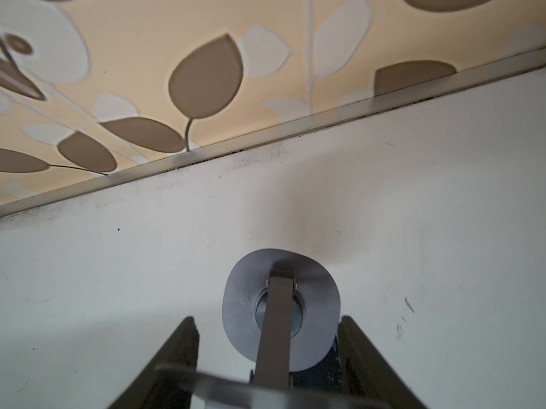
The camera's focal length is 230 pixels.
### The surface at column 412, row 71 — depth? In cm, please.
About 27.2 centimeters.

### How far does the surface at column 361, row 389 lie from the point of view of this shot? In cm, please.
About 7.2 centimeters.

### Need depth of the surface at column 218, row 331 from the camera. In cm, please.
About 25.9 centimeters.

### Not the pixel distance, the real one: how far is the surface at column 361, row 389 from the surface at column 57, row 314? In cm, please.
About 41.8 centimeters.

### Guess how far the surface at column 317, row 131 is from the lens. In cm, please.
About 29.1 centimeters.

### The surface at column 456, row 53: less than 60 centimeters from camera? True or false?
True.

